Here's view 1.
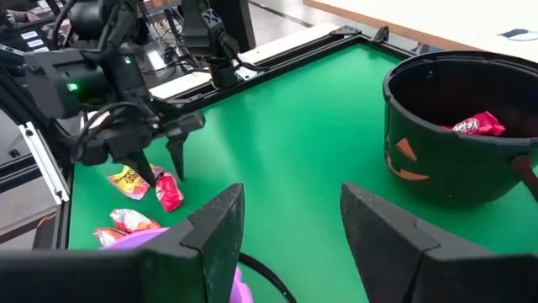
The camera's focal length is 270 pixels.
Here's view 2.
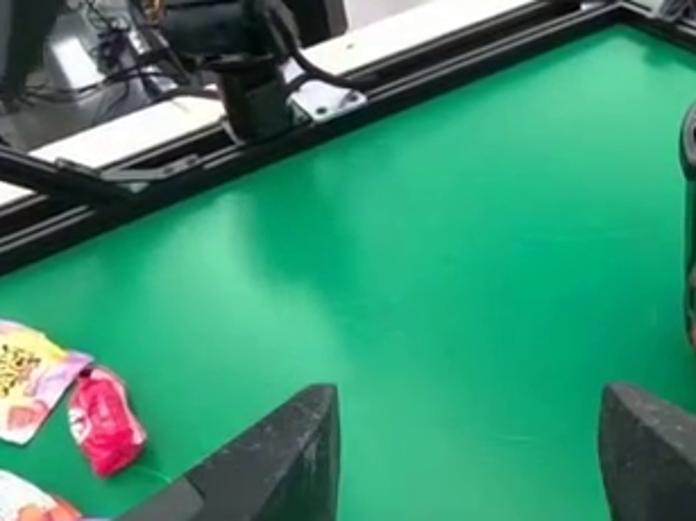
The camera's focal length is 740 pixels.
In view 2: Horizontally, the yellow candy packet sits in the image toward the left.
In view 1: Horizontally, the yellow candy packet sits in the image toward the left.
